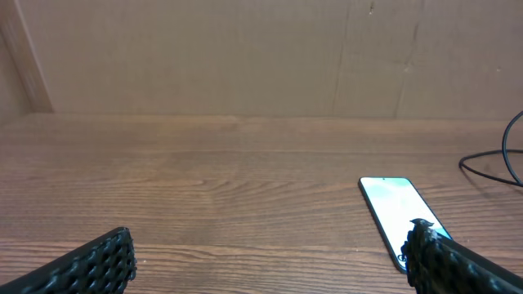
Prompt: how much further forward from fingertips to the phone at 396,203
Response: Approx. 8.4 inches.

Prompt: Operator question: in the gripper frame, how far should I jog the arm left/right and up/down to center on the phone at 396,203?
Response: Right by 7.1 inches / down by 5.9 inches.

